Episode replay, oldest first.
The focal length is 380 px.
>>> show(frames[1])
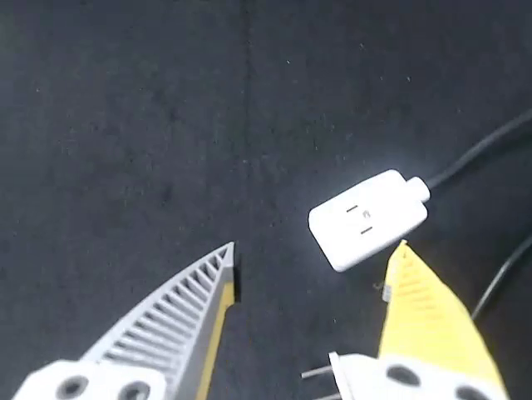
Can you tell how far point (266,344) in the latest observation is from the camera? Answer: Somewhere near 0.192 m.
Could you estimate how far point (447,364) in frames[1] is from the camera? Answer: Close to 0.065 m.
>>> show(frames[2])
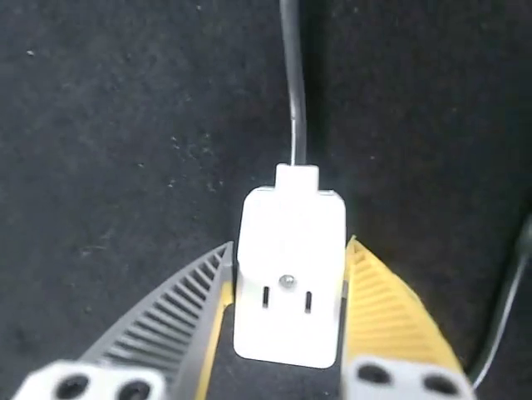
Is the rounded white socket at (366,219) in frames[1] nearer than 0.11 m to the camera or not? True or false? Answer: False.
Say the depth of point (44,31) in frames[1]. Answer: It's about 0.306 m away.
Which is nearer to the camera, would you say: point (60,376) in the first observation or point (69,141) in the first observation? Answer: It looks like point (60,376) in the first observation is nearer.
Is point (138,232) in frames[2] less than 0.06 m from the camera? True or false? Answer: False.
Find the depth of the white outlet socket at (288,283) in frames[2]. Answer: Estimated at 0.107 m.
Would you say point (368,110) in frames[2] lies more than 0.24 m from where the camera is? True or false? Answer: False.
